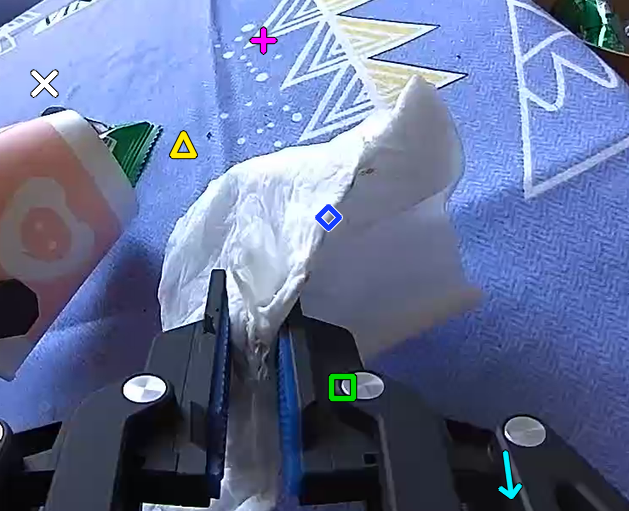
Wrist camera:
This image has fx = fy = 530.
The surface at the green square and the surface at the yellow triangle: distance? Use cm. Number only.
17.4
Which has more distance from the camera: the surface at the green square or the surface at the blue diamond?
surface at the blue diamond
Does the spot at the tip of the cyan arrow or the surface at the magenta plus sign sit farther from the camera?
surface at the magenta plus sign
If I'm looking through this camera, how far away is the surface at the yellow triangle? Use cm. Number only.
22.9
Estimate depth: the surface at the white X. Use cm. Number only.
32.3
